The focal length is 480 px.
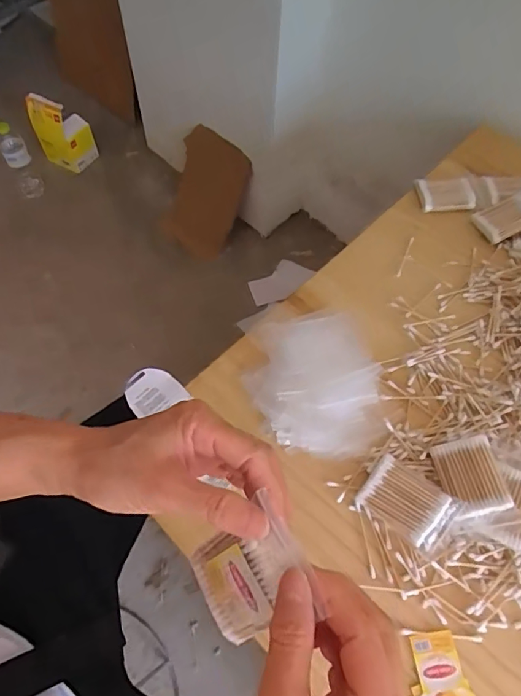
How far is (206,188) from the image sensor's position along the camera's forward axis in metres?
1.144

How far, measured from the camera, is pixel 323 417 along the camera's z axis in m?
0.518

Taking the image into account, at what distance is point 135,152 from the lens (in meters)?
1.292

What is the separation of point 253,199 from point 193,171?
173 millimetres

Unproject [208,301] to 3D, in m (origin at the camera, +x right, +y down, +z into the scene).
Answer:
(-0.126, -0.116, 1.167)

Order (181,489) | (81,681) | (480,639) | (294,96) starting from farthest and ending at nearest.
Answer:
(294,96), (480,639), (81,681), (181,489)

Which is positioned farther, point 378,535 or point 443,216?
point 443,216

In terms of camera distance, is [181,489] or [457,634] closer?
[181,489]

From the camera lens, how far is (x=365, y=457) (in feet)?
1.690

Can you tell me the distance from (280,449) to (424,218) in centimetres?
37.8

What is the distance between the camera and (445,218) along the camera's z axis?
0.662 meters

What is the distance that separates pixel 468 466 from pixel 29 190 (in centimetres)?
125.7

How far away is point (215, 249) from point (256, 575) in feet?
3.325

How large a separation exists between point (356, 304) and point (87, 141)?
97.3cm

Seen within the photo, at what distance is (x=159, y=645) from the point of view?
85.4 cm

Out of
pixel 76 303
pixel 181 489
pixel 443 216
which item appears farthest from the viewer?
pixel 76 303

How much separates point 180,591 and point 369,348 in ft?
1.993

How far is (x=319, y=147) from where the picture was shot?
1044 millimetres

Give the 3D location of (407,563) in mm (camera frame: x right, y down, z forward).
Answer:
(139, 202, 472)

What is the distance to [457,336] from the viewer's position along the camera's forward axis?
583 millimetres

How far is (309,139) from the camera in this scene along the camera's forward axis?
1029 mm

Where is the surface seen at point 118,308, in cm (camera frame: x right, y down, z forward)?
(-34.4, -9.8, 115.3)

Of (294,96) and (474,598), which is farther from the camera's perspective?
(294,96)
